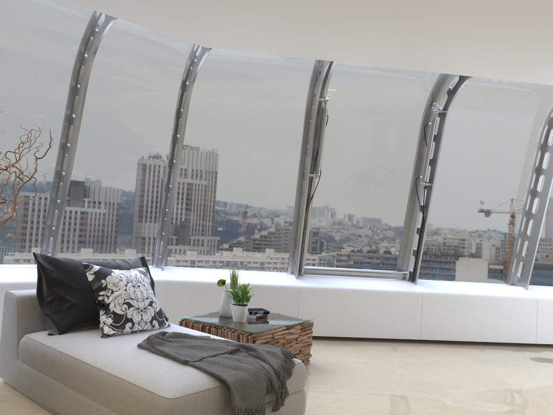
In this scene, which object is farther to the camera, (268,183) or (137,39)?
(268,183)

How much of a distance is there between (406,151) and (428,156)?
0.34 m

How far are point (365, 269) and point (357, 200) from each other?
2.96ft

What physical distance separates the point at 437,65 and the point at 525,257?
129 inches

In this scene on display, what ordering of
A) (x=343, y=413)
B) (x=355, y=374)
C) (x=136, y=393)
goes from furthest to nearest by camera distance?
(x=355, y=374) → (x=343, y=413) → (x=136, y=393)

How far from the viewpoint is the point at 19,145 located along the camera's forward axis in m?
3.66

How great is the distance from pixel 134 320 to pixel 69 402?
0.73 metres

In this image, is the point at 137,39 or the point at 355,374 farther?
the point at 137,39

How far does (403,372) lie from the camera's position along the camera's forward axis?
459 cm

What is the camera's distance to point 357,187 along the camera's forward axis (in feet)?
19.8

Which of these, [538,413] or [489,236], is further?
[489,236]

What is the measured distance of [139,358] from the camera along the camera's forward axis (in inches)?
114

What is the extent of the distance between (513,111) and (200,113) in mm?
3841

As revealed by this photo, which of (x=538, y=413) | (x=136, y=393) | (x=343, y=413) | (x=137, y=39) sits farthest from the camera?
(x=137, y=39)

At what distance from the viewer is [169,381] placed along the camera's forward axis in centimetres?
255

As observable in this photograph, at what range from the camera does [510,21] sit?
3490 mm

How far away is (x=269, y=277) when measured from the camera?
5847 millimetres

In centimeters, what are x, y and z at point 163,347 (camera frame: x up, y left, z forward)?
(-89, 72, 305)

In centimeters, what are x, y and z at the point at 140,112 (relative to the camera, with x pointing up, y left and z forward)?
(105, 150, 529)

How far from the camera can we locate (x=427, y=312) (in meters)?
5.88

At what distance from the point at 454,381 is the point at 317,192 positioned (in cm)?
264

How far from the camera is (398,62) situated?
4446mm

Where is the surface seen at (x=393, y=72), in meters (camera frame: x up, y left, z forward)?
(1.54, -1.33, 5.45)
